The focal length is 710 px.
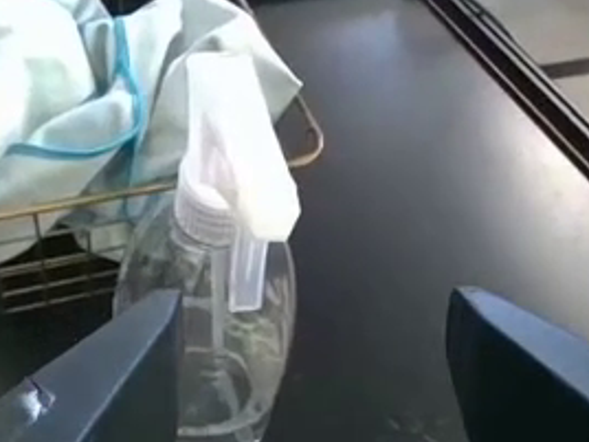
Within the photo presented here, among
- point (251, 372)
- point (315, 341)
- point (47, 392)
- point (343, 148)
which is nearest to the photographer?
point (47, 392)

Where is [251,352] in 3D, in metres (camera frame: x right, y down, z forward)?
(-0.019, 0.057, 0.310)

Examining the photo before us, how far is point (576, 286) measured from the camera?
1.762 ft

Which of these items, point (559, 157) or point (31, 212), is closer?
point (31, 212)

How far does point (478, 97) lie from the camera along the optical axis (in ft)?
2.204

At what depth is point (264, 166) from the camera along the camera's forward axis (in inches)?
8.08

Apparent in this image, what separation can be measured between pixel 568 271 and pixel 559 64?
1.968 meters

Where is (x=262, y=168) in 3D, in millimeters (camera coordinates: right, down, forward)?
(-9, -15, 204)

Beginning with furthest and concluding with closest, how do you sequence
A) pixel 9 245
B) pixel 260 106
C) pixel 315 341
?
pixel 315 341, pixel 9 245, pixel 260 106

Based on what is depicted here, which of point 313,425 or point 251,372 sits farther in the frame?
point 313,425

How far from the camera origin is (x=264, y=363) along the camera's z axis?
12.47 inches

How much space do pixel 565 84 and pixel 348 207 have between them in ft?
6.341

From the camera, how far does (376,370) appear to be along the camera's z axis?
0.462 meters

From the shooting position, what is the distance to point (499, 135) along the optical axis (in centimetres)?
64.0

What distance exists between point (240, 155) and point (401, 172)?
39.1 centimetres

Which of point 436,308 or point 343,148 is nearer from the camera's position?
point 436,308

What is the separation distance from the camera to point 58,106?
1.396 feet

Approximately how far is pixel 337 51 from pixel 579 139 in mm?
234

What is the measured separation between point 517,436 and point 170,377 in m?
0.044

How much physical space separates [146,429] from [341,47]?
0.641m

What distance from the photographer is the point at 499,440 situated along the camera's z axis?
3.70 inches

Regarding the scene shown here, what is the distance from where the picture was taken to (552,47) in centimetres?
239.1

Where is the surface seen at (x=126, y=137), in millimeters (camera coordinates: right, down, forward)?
(-94, -47, 396)
